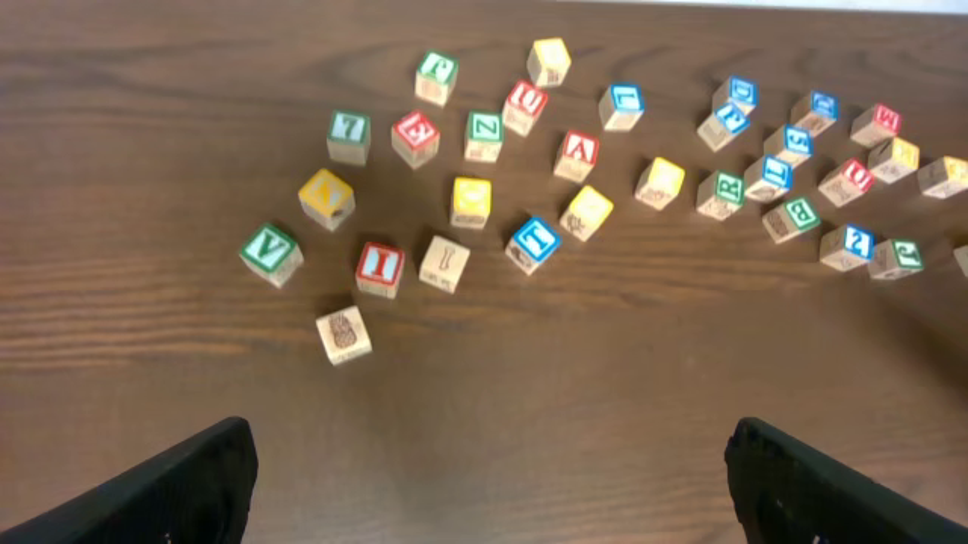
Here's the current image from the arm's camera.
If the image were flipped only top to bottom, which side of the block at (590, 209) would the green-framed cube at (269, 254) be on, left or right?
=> Left.
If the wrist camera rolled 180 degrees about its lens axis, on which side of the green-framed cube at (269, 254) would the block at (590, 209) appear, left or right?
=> Left.
